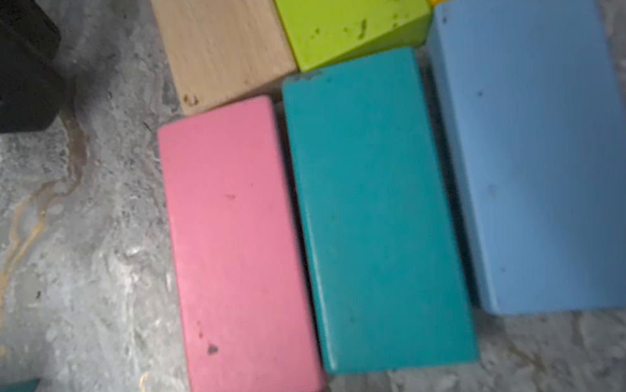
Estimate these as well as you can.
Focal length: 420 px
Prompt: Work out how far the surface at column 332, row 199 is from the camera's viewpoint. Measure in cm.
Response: about 8.9 cm

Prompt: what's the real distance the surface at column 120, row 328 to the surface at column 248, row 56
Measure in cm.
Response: about 7.1 cm

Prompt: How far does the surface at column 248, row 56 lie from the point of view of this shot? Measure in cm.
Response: about 9.5 cm

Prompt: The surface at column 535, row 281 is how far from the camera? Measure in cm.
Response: about 8.4 cm

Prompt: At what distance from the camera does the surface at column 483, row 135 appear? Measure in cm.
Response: about 8.9 cm

